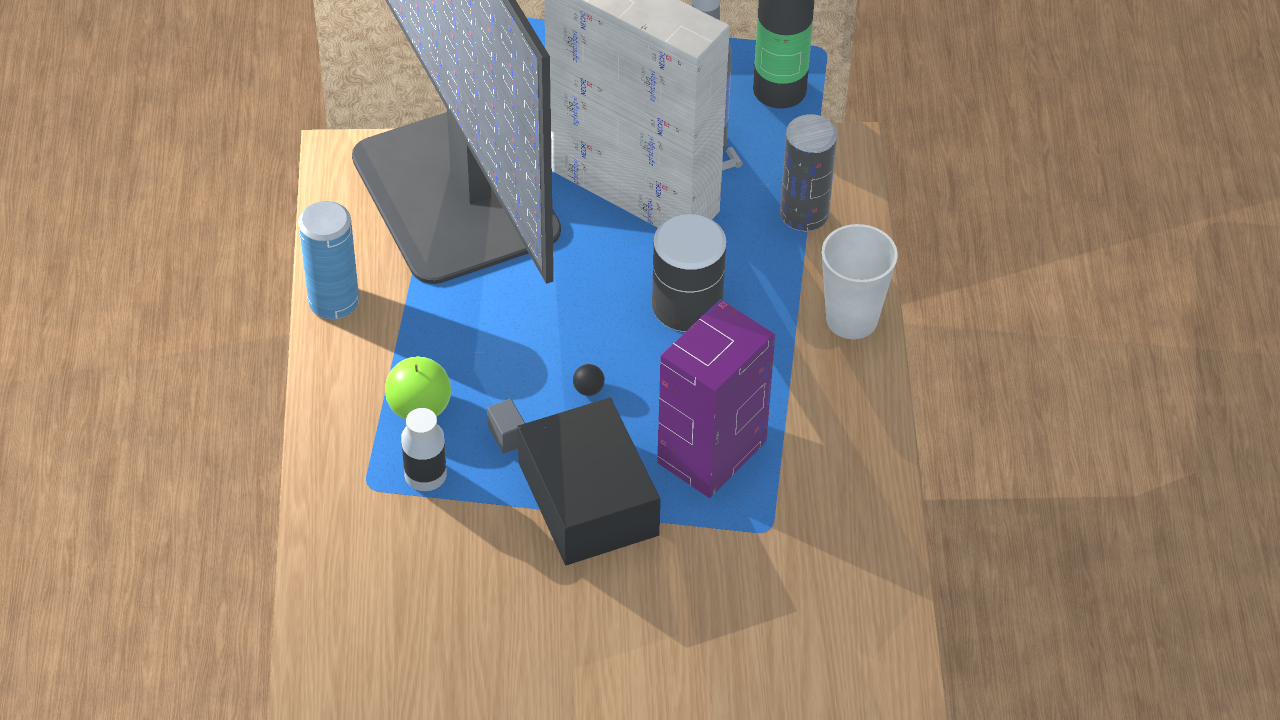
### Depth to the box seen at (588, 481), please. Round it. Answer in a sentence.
It's 9 feet away.

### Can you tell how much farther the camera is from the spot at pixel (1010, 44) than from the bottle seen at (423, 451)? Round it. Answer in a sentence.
My estimate is 5 feet.

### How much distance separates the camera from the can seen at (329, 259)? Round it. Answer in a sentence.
It's about 9 feet away.

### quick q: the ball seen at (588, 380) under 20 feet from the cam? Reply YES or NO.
YES

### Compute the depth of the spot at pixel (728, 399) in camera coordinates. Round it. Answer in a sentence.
The camera is 9 feet from the spot at pixel (728, 399).

